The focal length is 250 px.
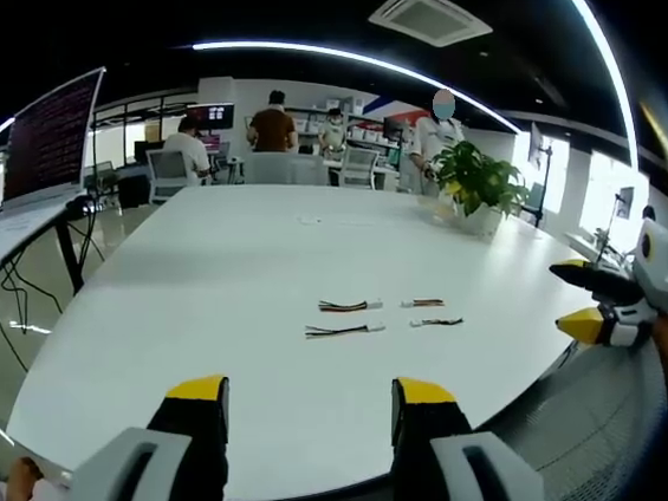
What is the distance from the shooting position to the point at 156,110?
4.131 meters

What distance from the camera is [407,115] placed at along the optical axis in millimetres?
5733

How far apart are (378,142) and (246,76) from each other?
347.1 centimetres

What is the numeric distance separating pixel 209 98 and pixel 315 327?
6115mm

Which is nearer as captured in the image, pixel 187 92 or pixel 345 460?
pixel 345 460

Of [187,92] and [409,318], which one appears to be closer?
[409,318]

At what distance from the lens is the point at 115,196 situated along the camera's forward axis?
3231mm

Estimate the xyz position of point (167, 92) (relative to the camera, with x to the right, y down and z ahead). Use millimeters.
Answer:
(-3819, -3863, 4045)

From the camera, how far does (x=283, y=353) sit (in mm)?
247

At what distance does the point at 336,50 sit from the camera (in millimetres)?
3281

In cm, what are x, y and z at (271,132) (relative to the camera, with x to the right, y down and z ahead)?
(-62.8, -123.4, 234.2)

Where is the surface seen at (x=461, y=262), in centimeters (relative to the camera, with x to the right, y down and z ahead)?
(31.1, 2.6, 55.1)

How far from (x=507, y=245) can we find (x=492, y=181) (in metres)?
0.264

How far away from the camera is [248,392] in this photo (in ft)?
0.635

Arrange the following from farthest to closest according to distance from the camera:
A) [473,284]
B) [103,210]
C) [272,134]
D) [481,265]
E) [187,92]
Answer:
[187,92] → [103,210] → [272,134] → [481,265] → [473,284]

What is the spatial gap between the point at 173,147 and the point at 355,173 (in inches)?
84.95

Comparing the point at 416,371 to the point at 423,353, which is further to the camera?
the point at 423,353

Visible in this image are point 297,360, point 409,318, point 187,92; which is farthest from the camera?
point 187,92

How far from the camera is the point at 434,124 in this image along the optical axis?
1.491m

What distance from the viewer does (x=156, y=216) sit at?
2.028ft

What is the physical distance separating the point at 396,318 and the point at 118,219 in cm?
423.4

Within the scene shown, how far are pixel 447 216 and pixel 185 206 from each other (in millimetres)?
932

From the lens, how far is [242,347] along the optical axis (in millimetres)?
245
